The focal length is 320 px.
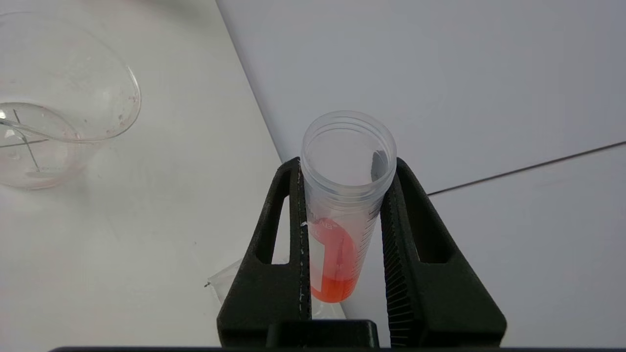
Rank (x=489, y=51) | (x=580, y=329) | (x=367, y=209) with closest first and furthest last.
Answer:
(x=367, y=209), (x=489, y=51), (x=580, y=329)

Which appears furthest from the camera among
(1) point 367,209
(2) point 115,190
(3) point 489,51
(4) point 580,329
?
(4) point 580,329

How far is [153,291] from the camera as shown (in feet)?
0.920

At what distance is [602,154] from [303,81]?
12.65 inches

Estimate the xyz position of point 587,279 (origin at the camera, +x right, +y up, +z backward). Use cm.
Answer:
(26.5, -9.7, -30.8)

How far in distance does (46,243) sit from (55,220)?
17mm

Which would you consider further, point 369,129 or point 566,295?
point 566,295

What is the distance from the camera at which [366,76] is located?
373 mm

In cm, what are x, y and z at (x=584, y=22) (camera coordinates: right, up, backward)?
(22.2, 13.0, -26.1)

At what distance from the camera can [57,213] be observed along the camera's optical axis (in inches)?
9.61

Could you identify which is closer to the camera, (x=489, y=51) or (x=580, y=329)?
(x=489, y=51)

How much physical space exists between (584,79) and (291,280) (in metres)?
0.324

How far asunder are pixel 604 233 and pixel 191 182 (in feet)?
1.331

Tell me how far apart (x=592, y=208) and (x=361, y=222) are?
0.296 meters

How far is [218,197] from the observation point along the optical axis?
36.1 centimetres

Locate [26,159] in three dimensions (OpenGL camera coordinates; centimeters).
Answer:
(-21.7, 1.5, -23.7)

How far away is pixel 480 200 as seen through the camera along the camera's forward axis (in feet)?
1.120

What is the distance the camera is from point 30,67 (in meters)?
0.241

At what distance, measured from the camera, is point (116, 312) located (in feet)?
0.835

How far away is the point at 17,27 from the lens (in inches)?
7.06

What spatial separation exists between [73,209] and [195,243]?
0.109m

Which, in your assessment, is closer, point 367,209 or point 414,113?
point 367,209

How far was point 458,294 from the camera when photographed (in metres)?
0.073
